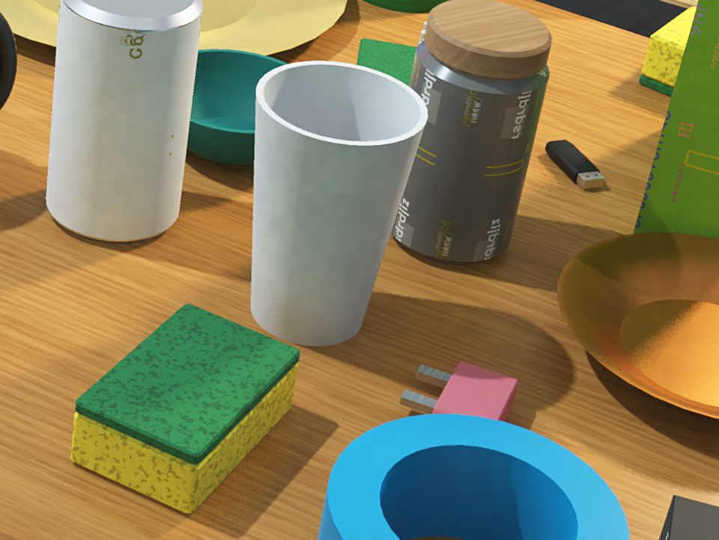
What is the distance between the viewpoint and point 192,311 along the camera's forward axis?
77.9 cm

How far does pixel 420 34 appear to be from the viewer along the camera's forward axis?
1.13 m

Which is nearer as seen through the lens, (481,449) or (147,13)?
(481,449)

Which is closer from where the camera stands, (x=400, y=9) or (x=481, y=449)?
(x=481, y=449)

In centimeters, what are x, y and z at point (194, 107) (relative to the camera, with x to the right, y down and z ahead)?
(-9.1, -8.9, 98.3)

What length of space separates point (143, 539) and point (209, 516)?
1.21 inches

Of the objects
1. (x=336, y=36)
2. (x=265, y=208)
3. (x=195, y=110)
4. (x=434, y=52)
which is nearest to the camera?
(x=265, y=208)

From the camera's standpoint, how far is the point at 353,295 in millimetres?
816

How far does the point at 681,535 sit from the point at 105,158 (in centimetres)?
32.2

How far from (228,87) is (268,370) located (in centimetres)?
28.3

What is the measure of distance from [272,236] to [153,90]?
0.09 metres

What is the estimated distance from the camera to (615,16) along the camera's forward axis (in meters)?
2.77

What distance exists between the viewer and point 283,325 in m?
0.82

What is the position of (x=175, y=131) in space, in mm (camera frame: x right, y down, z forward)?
(-88, -66, 851)

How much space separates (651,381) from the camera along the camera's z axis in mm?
837

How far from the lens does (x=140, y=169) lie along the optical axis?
0.85 meters

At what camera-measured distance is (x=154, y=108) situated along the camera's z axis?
0.83 metres
